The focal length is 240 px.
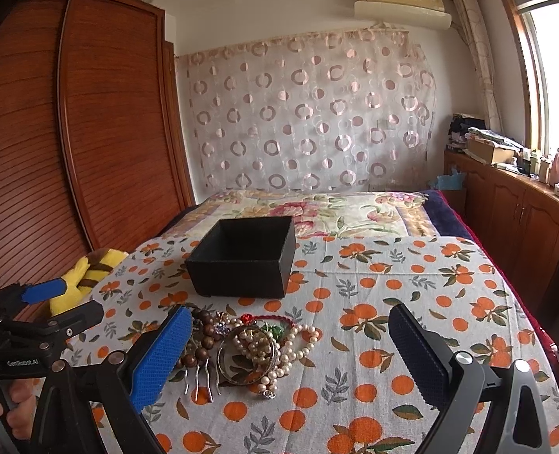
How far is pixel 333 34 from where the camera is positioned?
1.56m

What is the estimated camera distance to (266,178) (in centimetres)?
225.4

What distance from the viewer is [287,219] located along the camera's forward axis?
14.62 inches

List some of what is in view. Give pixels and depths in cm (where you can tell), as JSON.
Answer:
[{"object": "pearl strand", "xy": [292, 348]}, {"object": "metal hair comb", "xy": [197, 383], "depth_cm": 18.2}, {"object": "red cord", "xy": [280, 318]}, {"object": "black box", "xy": [245, 265], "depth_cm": 27.4}]

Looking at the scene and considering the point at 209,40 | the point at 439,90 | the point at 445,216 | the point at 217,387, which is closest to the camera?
the point at 217,387

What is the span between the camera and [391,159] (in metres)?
1.91

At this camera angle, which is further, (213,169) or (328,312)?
(213,169)

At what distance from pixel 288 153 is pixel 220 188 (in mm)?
775

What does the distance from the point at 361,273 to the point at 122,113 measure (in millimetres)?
1210

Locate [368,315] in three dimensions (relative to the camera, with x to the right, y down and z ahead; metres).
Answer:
(0.098, 0.098, 0.241)

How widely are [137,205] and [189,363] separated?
108.2 centimetres

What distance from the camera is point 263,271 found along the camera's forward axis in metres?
0.27

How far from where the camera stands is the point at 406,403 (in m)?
0.14

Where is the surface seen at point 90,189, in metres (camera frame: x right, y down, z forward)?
(-0.774, -0.165, 0.752)

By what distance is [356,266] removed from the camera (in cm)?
32.7

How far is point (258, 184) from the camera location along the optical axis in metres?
2.29

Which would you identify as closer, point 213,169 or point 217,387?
point 217,387

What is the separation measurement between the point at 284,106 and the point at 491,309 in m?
2.10
